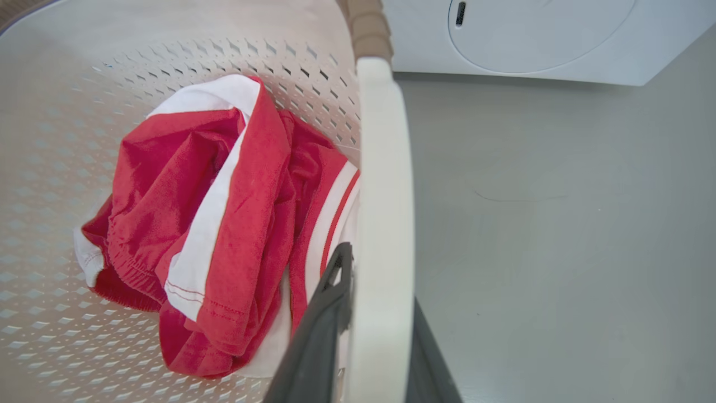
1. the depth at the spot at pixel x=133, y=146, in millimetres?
172 mm
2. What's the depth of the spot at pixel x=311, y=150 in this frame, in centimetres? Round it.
18 cm
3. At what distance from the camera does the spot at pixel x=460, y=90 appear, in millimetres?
245 mm
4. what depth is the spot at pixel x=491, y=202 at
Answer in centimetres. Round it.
22 cm
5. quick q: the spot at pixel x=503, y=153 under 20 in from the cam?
yes
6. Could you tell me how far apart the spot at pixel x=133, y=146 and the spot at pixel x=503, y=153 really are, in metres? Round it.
0.27 m
